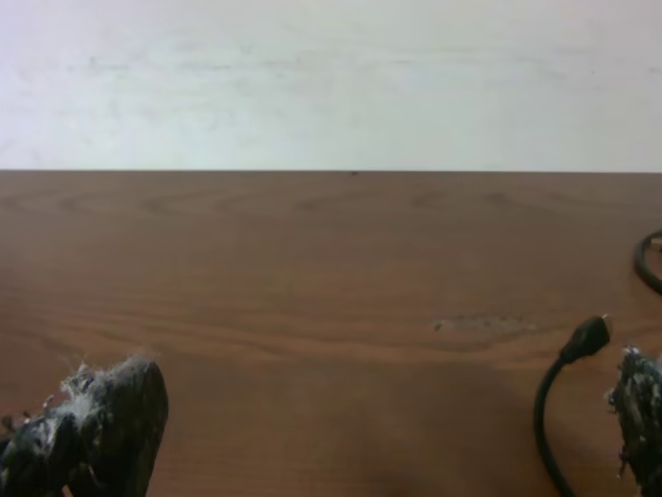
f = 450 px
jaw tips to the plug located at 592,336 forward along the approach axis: 20 cm.
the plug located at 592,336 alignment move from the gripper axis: Right 15 cm and down 12 cm.
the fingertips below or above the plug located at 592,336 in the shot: Below.
